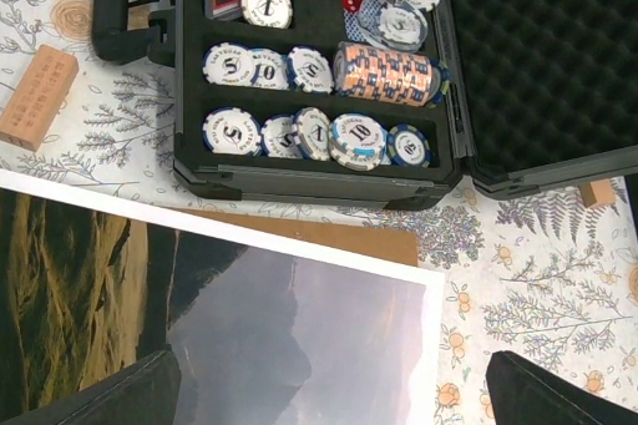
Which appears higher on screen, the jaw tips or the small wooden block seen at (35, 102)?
In the camera image, the small wooden block seen at (35, 102) appears higher than the jaw tips.
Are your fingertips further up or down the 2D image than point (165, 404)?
In the 2D image, the fingertips appear further up.
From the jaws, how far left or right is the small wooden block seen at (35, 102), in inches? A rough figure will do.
About 8 inches to the left.
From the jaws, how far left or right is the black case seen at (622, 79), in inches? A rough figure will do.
About 8 inches to the right.
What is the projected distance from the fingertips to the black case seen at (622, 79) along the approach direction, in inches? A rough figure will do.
Still 11 inches.
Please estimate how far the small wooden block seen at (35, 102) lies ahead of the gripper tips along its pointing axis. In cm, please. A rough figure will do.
Something like 25 centimetres.
